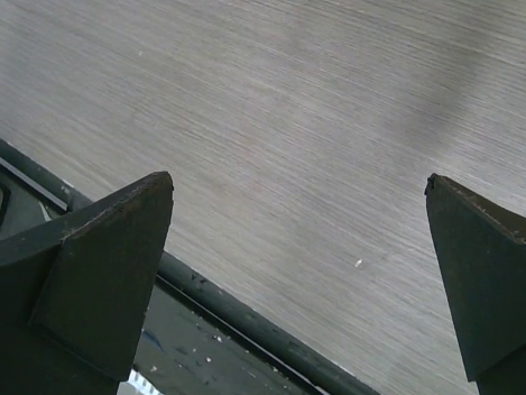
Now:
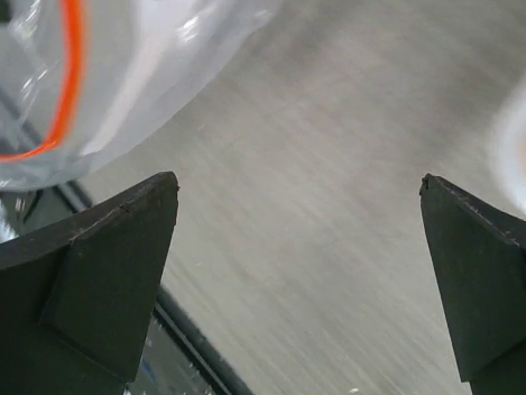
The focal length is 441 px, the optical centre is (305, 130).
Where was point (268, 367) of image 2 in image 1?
[268, 277]
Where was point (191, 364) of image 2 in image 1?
[192, 311]
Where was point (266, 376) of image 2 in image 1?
[268, 288]
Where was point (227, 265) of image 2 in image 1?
[198, 183]
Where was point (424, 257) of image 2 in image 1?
[381, 81]
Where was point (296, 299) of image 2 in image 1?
[274, 187]
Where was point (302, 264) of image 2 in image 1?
[268, 146]
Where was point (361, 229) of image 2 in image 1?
[314, 81]
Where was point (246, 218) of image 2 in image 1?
[203, 124]
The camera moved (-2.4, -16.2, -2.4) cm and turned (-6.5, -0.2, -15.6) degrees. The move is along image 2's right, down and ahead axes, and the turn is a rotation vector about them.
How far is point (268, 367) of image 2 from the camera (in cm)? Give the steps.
Same point in image 1: (268, 277)
Lens distortion: small
With the camera's turn undone = (268, 277) rotated by (6.5, 0.2, 15.6) degrees = (240, 209)
Disparity in y = 209 - 367 = -158 px
Pixels from centre = 209 - 130 = 79 px
Depth = (focal length * move down - pixels from centre * move ahead) / disparity = (441 * (-16.2) - 79 * (-2.4)) / (-158) = (-7144.2 - (-189.6)) / (-158) = -6954.6 / (-158) = 44.0 cm
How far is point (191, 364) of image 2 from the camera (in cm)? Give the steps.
Same point in image 1: (192, 311)
Lens distortion: small
With the camera's turn undone = (192, 311) rotated by (6.5, 0.2, 15.6) degrees = (161, 220)
Disparity in y = 220 - 364 = -144 px
Pixels from centre = 220 - 130 = 90 px
Depth = (focal length * move down - pixels from centre * move ahead) / disparity = (441 * (-16.2) - 90 * (-2.4)) / (-144) = (-7144.2 - (-216)) / (-144) = -6928.2 / (-144) = 48.1 cm
